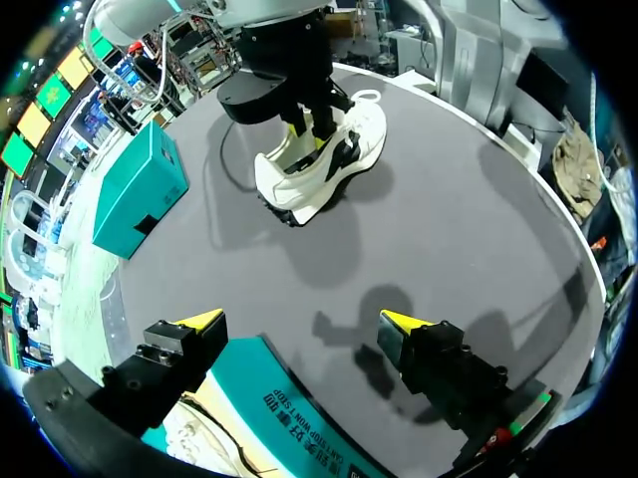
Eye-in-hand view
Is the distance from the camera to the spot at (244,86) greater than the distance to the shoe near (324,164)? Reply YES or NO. NO
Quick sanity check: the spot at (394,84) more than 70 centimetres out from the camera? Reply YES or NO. NO
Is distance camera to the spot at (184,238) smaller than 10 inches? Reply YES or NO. NO
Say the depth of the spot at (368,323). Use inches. That's 10.2 inches.
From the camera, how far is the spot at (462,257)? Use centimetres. The camera is 25.6 centimetres from the spot at (462,257).
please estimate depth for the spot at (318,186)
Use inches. 11.9 inches.
